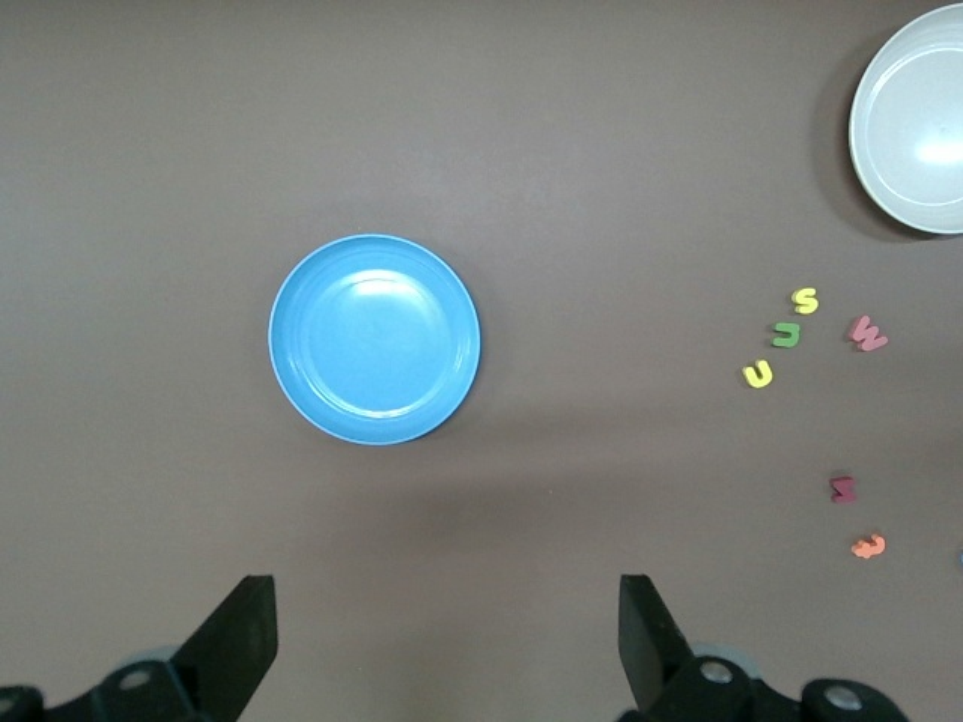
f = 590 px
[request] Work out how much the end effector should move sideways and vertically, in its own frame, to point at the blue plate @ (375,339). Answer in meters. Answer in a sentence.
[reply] In the tool frame, pointing the fingers straight at the blue plate @ (375,339) calls for a shift of 0.097 m to the left and 0.054 m up.
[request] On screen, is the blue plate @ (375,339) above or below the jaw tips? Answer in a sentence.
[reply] In the camera image, the blue plate @ (375,339) is above the jaw tips.
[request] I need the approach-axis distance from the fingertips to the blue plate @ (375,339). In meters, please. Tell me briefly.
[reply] 0.404 m more.
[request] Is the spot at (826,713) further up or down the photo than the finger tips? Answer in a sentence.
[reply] In the photo, the spot at (826,713) appears further down.
